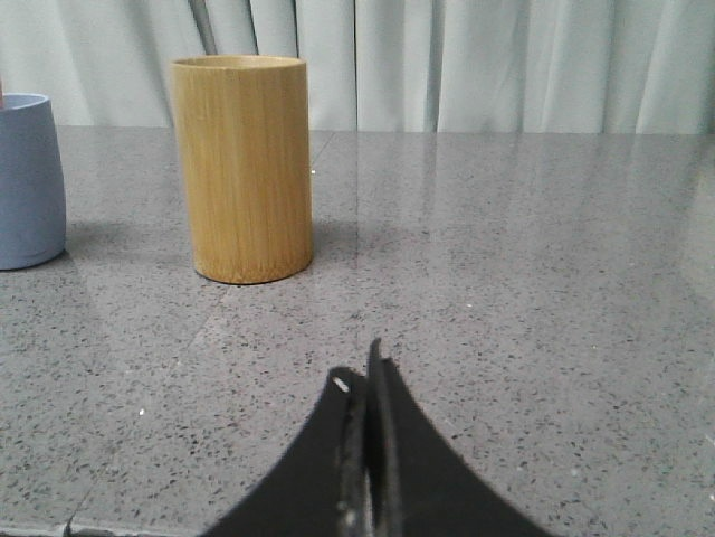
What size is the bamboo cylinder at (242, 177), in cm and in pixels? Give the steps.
Physical size ~ 14.9 cm
Opposite edges: (238, 56), (246, 282)
Size in pixels = sqrt((246 - 238)**2 + (282 - 56)**2) = 226 px
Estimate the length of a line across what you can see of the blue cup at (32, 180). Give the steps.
Physical size ~ 11.6 cm
Opposite edges: (32, 94), (32, 264)
Size in pixels = 264 - 94 = 170 px
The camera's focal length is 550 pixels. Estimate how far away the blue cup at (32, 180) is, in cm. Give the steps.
Distance from the camera = focal length * physical size / size in pixels = 550 * 11.6 / 170 = 37.5 cm
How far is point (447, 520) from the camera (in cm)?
6.3
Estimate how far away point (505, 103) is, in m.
0.725
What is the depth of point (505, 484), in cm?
20.4
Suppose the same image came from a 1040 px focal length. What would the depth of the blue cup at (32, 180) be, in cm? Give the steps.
Distance from the camera = focal length * physical size / size in pixels = 1040 * 11.6 / 170 = 71.0 cm
